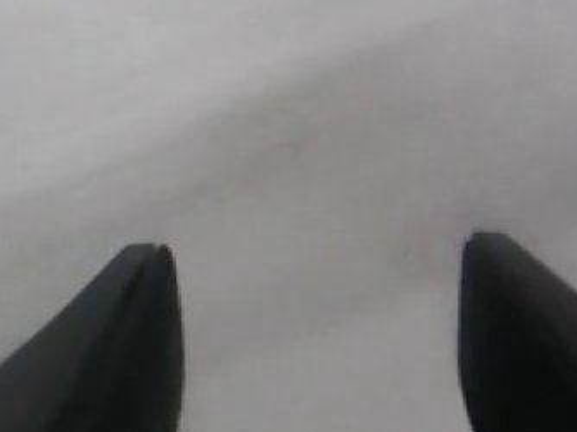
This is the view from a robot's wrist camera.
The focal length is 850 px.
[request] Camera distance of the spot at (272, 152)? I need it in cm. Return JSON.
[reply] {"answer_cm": 27.3}
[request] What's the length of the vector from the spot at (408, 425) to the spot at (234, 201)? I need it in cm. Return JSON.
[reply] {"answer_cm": 9.7}
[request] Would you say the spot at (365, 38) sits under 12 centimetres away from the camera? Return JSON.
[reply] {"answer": false}
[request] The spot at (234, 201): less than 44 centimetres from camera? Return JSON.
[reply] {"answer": true}
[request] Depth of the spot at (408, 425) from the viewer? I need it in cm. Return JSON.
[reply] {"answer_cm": 29.7}
